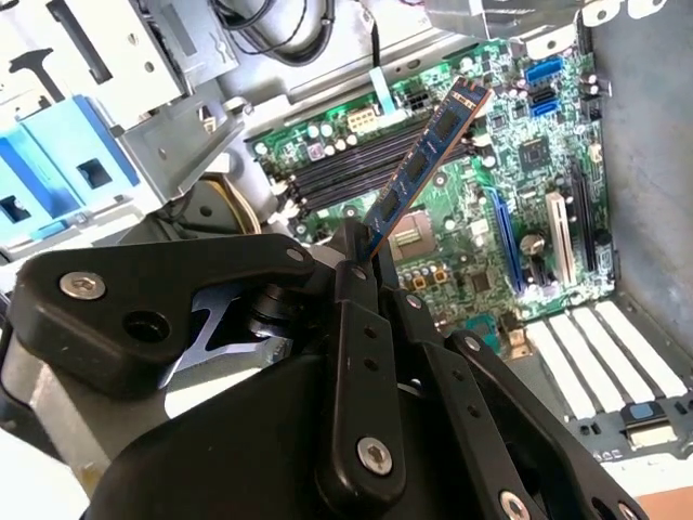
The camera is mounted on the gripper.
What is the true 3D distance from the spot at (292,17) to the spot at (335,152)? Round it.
4 inches
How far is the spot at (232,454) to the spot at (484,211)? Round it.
13 inches
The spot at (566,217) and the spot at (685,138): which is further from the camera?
The spot at (566,217)
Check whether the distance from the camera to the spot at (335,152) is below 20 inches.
Yep
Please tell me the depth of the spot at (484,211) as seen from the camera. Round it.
14 inches
